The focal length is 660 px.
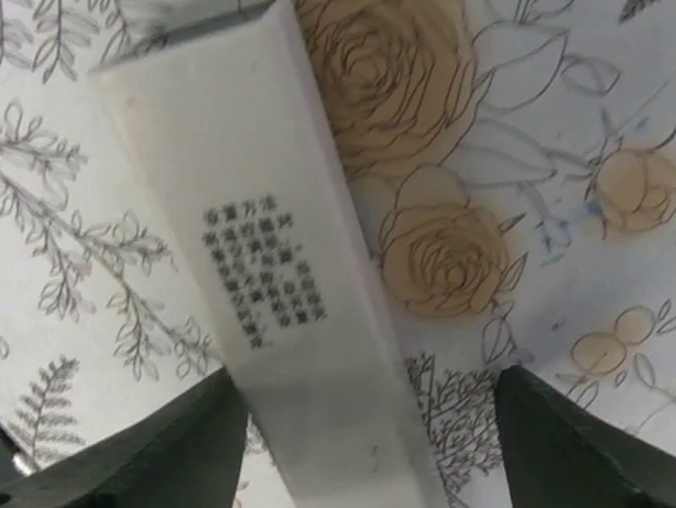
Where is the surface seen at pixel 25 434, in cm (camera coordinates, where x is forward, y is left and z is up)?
(16.3, 7.7, -4.4)

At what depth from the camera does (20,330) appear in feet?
0.487

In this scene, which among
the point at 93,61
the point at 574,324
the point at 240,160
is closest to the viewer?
the point at 240,160

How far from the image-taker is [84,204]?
0.134 metres

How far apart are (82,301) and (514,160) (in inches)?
3.73

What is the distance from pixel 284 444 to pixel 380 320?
32 millimetres

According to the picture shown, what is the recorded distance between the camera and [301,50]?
0.109m

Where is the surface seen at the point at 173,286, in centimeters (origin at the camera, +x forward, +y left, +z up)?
(14.1, 3.5, -0.7)

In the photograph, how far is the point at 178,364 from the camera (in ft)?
0.495

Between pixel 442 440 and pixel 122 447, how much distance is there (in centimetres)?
8.7

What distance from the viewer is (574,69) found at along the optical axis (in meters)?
0.117

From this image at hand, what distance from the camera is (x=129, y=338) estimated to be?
0.148 meters

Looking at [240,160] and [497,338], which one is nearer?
[240,160]

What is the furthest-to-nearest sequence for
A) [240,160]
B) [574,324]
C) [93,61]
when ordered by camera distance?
1. [574,324]
2. [93,61]
3. [240,160]

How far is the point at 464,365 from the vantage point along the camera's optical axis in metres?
0.147

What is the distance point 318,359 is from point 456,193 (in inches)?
1.65

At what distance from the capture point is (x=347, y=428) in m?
0.125

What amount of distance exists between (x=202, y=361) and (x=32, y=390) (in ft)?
0.139

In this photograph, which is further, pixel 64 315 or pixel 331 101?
pixel 64 315

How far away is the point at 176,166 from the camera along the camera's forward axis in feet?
0.331

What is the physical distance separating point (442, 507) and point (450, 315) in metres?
0.043

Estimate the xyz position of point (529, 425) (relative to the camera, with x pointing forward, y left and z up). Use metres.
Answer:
(0.108, -0.033, -0.029)

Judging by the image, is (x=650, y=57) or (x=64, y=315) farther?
(x=64, y=315)
